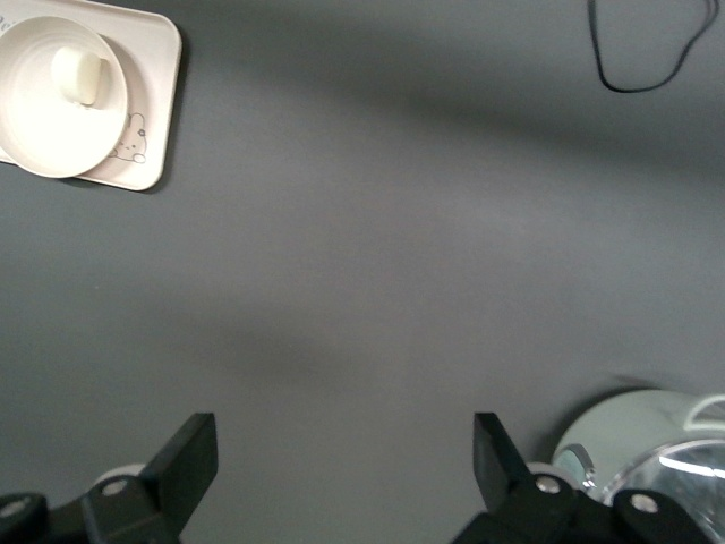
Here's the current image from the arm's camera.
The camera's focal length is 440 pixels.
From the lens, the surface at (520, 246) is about 54.1 cm away.
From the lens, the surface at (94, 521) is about 9.4 cm away.
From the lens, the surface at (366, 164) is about 54.9 cm away.
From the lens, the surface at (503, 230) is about 54.1 cm away.
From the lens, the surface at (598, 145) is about 52.0 cm away.
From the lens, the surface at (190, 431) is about 13.4 cm away.
